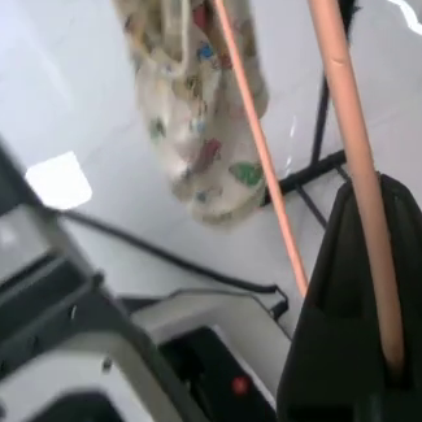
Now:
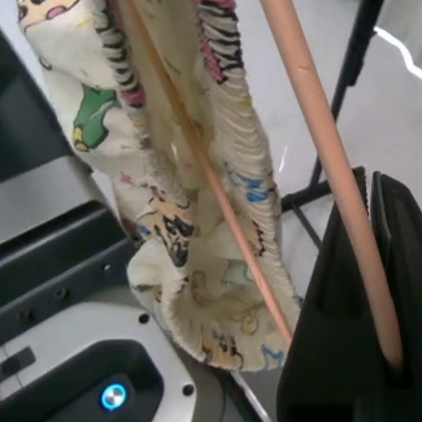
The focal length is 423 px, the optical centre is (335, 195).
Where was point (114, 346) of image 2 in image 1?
[79, 393]
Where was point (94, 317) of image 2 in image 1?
[60, 366]
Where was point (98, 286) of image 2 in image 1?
[64, 333]
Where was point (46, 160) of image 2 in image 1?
[3, 211]
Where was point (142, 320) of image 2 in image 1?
[105, 365]
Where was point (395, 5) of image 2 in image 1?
out of view
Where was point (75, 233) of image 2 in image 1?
[38, 282]
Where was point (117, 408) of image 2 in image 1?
out of view
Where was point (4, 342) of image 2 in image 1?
out of view
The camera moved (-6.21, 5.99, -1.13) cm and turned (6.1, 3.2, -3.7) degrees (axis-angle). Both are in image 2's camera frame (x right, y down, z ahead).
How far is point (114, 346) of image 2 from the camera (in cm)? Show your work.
Match in image 1: (79, 393)
Lens distortion: too large to triangulate
Depth by eye ≈ 29.5 cm
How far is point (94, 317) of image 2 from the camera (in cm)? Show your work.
Match in image 1: (60, 366)
Lens distortion: too large to triangulate
Depth by eye ≈ 30.0 cm
